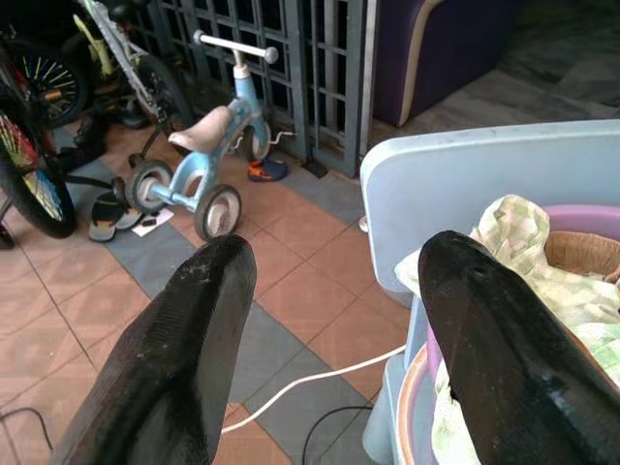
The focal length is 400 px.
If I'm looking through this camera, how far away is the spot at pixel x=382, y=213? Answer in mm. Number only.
400
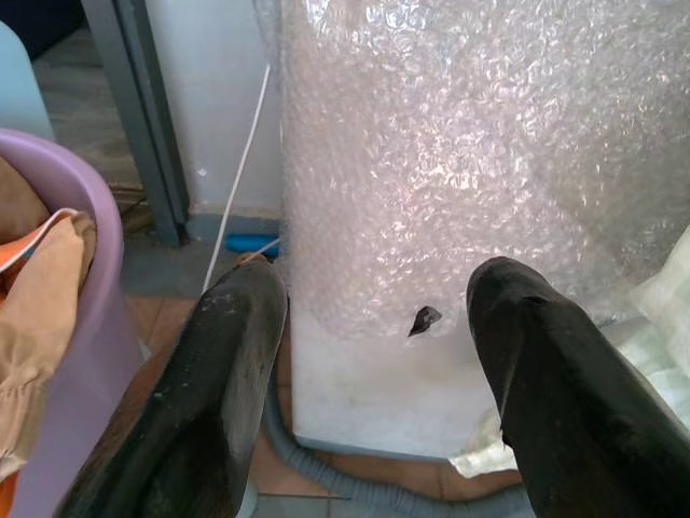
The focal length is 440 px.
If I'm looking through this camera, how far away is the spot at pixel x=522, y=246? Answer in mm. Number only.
288
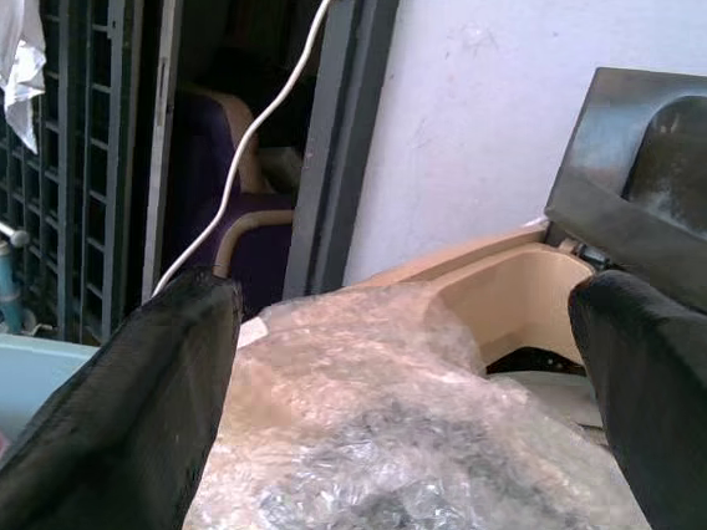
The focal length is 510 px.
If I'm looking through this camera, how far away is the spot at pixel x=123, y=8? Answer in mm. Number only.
1158
